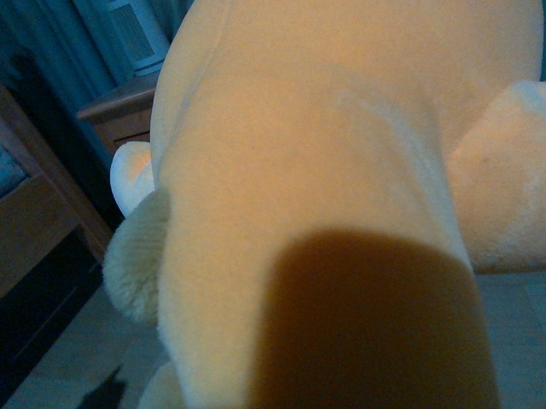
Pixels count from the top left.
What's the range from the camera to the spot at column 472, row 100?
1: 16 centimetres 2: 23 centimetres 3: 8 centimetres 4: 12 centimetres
3
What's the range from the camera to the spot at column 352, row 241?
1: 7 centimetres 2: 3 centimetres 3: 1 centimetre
1
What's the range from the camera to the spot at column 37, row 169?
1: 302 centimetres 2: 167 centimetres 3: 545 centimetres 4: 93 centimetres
4
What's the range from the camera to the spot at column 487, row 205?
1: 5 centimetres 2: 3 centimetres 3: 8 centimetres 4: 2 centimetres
3
